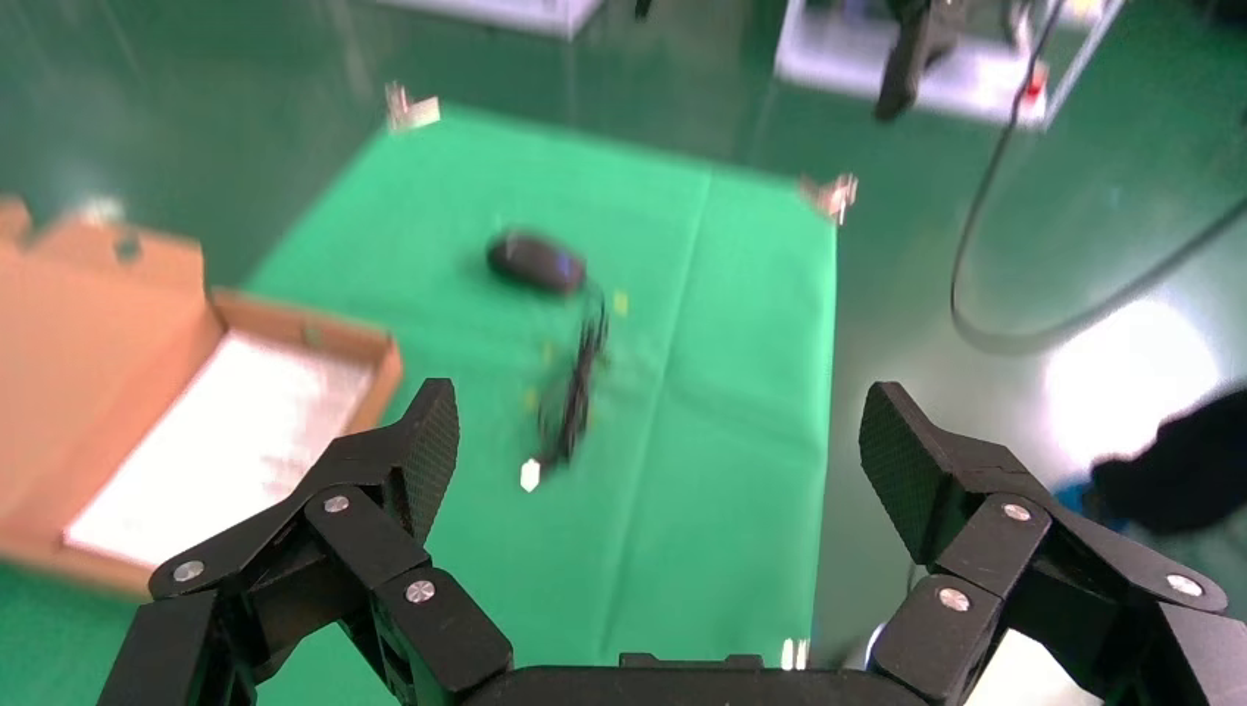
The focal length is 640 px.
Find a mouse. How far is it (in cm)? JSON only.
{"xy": [525, 256], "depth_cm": 62.1}
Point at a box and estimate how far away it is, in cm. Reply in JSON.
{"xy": [115, 327], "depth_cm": 51.6}
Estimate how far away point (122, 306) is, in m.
0.53
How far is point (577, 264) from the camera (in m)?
0.63
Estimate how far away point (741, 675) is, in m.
0.07
